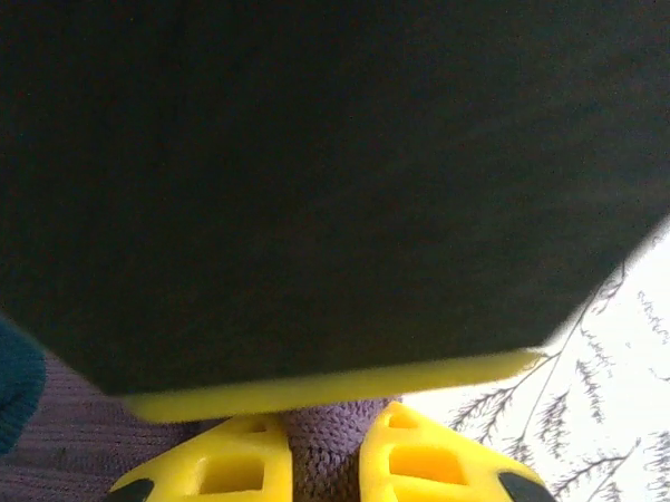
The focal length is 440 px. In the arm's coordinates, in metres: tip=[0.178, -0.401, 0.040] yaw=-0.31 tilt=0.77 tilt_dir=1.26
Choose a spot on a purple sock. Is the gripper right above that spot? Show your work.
Purple sock: pixel (324, 445)
Where the gripper would land: (325, 427)
Gap right in the image ~ 0.000 m
Gap up in the image ~ -0.002 m
Image right, in the arm's axes = (cos(yaw), sin(yaw)) = (cos(-0.31), sin(-0.31)) = (0.952, -0.305)
Image up, in the arm's axes = (-sin(yaw), cos(yaw)) = (0.305, 0.952)
Move = gap right * image right + gap up * image up = 0.000 * (0.952, -0.305) + (-0.002) * (0.305, 0.952) = (-0.001, -0.002) m
New position = tip + move = (0.178, -0.401) + (-0.001, -0.002) = (0.177, -0.403) m
Distance to move = sqrt((-0.001)**2 + (-0.002)**2) = 0.002 m
Lined up (within 0.02 m)? 0.002 < 0.02, so yes
